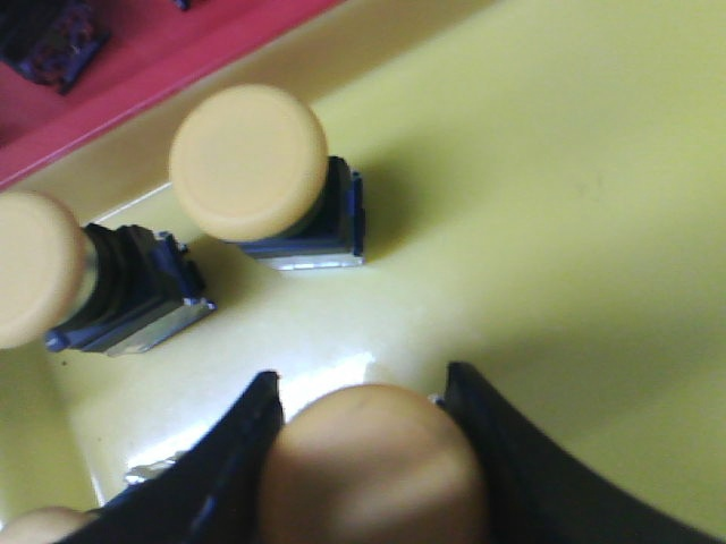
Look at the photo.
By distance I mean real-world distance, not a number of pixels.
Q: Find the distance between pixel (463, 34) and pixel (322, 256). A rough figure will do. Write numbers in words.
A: One hundred three millimetres
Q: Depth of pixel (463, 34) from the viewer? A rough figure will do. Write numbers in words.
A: Two hundred eleven millimetres
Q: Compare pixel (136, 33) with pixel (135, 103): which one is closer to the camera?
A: Pixel (135, 103)
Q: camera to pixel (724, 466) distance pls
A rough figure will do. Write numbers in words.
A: One hundred seventy millimetres
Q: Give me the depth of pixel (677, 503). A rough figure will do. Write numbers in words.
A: One hundred seventy millimetres
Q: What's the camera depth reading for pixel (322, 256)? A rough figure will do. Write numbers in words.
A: One hundred eighty millimetres
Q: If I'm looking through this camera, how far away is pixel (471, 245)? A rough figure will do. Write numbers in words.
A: One hundred ninety-six millimetres
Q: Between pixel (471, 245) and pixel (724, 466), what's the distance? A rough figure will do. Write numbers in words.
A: One hundred one millimetres
